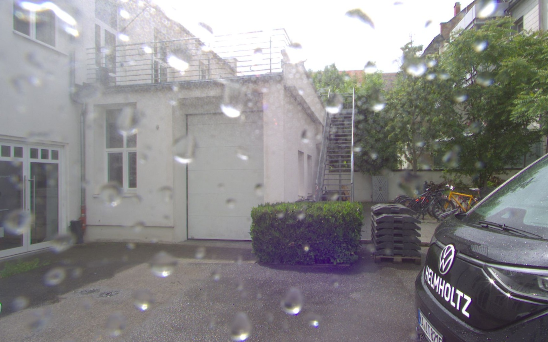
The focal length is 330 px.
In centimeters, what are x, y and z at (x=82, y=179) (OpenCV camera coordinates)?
(-514, 22, 921)

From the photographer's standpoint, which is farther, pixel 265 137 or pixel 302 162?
pixel 302 162

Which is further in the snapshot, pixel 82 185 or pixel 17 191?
pixel 17 191

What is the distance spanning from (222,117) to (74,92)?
394 cm

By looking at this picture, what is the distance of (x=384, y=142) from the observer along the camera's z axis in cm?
1789

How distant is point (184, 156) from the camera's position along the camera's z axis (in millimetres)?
9280

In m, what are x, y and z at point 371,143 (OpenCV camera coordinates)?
(5.27, -1.42, 17.57)

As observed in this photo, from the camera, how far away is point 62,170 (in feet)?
29.6

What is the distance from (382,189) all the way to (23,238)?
1504 centimetres

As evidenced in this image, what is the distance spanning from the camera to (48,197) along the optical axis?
9.47 metres

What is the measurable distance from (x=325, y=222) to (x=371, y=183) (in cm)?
1344

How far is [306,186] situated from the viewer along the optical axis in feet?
36.4

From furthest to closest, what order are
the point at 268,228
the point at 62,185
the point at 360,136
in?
the point at 360,136
the point at 62,185
the point at 268,228

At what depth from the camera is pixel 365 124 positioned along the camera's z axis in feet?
59.8

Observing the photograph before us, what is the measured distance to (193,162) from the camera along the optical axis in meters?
9.36

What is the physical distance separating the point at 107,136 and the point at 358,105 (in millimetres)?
13407

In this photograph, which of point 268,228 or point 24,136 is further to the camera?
point 24,136

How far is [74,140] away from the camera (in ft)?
30.4

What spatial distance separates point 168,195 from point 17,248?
3.40m

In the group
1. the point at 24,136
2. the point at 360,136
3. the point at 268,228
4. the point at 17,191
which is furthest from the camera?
the point at 360,136

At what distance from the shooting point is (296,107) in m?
9.48

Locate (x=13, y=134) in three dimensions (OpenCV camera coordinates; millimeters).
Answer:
(-5792, -777, 7736)

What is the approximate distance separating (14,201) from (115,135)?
3.42 m
